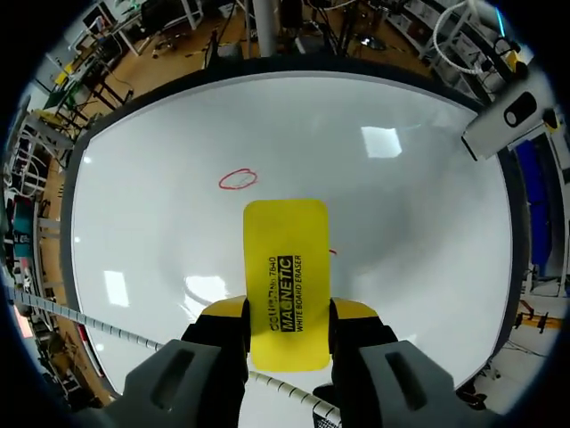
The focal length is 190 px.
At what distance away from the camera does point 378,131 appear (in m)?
0.188

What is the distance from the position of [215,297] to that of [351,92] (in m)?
0.289

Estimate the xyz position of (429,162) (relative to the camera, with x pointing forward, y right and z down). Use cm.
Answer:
(18.4, 18.0, -7.1)

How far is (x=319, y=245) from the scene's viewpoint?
0.097m

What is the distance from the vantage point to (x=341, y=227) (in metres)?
0.174

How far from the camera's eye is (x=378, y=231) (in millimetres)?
174

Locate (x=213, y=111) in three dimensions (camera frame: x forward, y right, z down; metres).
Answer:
(0.191, -0.094, -0.132)

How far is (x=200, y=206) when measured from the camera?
17.7 cm

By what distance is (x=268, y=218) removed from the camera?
0.326ft

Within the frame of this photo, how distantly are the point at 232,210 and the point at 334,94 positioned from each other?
7.28 inches

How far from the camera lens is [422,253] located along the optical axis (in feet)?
0.559

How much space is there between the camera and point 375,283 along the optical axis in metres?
0.167

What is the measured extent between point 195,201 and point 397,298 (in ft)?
0.779

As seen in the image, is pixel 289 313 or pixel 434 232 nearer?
pixel 289 313

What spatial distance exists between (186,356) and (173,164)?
203 mm

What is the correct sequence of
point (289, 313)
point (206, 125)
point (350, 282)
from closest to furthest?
point (289, 313) → point (350, 282) → point (206, 125)

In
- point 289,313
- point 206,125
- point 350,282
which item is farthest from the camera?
point 206,125

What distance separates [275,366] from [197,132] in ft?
0.779

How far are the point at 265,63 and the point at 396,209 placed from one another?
265 mm

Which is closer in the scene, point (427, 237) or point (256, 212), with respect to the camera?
point (256, 212)

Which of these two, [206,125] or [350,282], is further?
[206,125]

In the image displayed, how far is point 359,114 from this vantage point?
19.0 cm

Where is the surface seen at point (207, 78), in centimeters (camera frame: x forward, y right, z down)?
(20.2, -12.1, -20.7)
